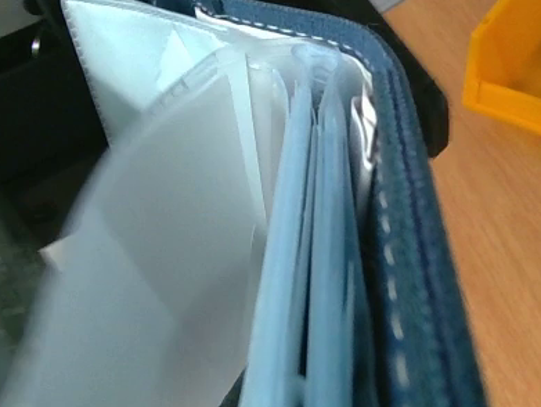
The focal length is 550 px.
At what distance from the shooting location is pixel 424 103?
10.3 centimetres

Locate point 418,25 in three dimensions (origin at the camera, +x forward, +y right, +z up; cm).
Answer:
(58.1, 16.4, 19.8)

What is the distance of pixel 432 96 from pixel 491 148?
1.295 ft

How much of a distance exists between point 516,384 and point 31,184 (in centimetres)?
34.7

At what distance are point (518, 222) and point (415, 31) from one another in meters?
0.26

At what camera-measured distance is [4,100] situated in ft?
0.45

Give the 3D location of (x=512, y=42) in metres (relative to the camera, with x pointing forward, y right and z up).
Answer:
(0.455, 0.214, 0.143)

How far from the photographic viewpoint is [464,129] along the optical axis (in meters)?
0.49

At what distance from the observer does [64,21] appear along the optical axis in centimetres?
12.8

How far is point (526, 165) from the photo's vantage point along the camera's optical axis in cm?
43.8

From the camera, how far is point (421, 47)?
0.56 m

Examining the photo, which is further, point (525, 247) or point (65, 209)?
point (525, 247)

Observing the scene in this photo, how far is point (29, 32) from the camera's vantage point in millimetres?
136

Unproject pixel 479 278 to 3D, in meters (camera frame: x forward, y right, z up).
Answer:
(0.417, 0.164, -0.059)

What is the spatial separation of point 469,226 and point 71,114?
1.209 feet

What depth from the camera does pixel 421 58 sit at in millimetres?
555

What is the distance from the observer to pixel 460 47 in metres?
0.53

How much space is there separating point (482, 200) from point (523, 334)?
0.12 metres
